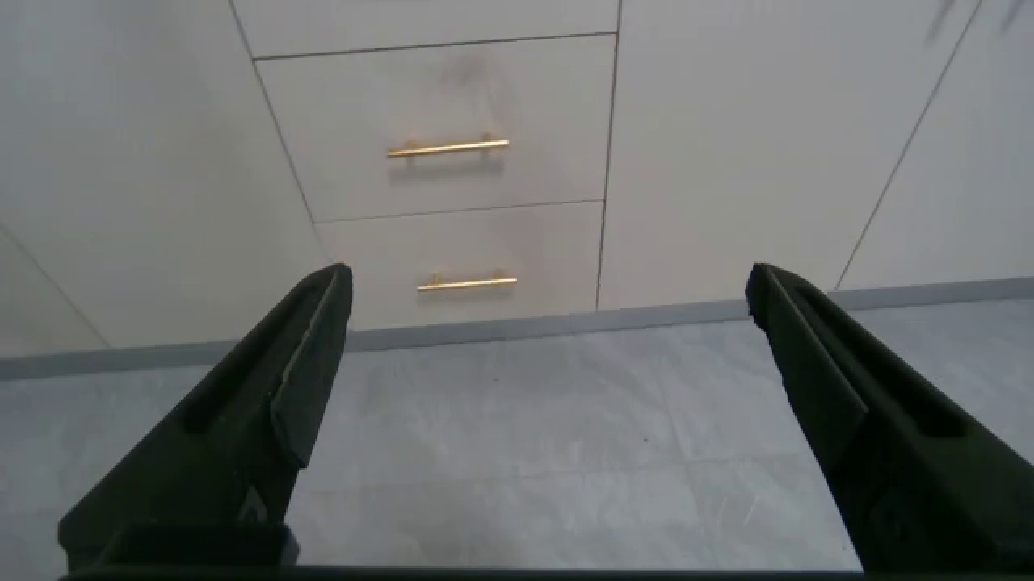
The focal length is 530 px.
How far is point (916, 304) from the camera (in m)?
0.96
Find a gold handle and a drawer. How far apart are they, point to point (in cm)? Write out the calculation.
Gold handle: pixel (411, 150), depth ≈ 69.7 cm
Drawer: pixel (364, 104), depth ≈ 65.7 cm
Difference in the image plane ≈ 7.0 cm
Depth difference = 69.7 - 65.7 = 4.0 cm
Total distance = √(difference in the image plane² + depth difference²) = √(7.0² + 4.0²) = 8.1 cm
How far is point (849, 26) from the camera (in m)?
0.65
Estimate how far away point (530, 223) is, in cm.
81.6
